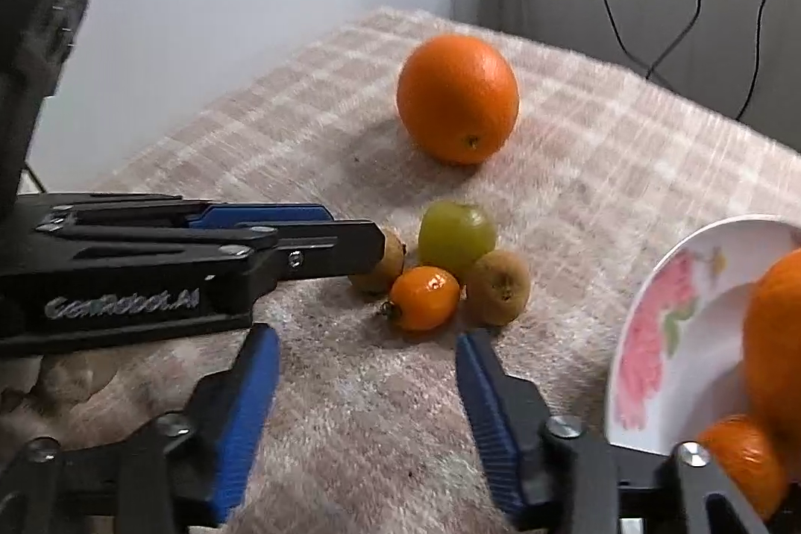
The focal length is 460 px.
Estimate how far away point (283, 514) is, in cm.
12.9
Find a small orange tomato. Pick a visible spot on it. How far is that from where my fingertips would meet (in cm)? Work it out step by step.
Where the fingertips would meet: pixel (366, 348), depth ≈ 12.9 cm
Small orange tomato: pixel (423, 297), depth ≈ 16.7 cm
Forward = object depth - fingertip depth = 16.7 - 12.9 = 3.8 cm
Right of the fingertips ≈ 2.2 cm
Down from the fingertips ≈ -0.9 cm
Distance = √(forward² + right² + down²) = √(3.8² + 2.2² + (-0.9)²) = 4.5 cm
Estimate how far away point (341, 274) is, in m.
0.15
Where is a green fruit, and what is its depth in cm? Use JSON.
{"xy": [456, 236], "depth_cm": 18.0}
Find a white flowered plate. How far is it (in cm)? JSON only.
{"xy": [676, 364], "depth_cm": 12.6}
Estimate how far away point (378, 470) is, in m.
0.14
